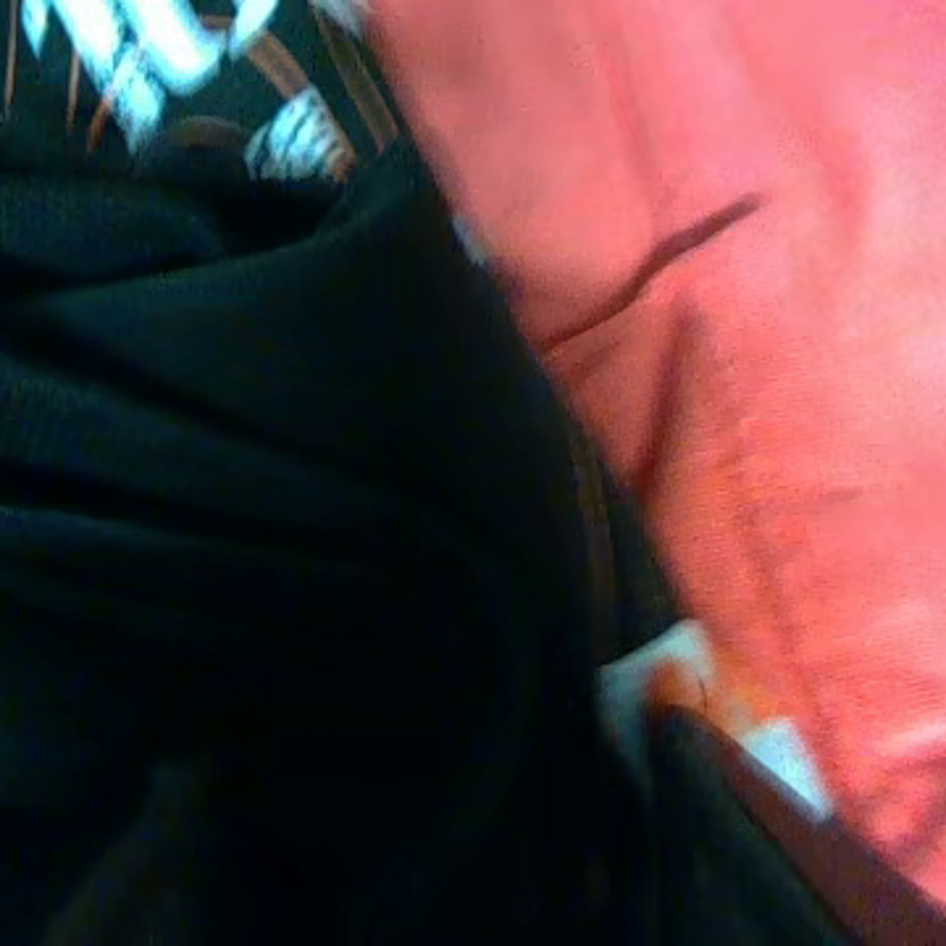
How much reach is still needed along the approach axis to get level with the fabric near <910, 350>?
Only counting the approach direction, the fabric near <910, 350> is forward of the fingertip plane by 0.056 m.

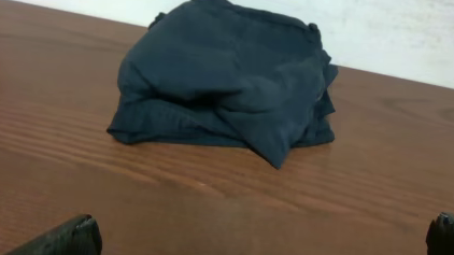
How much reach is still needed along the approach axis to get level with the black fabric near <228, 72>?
Only counting the approach direction, the black fabric near <228, 72> is forward of the fingertip plane by 0.256 m.

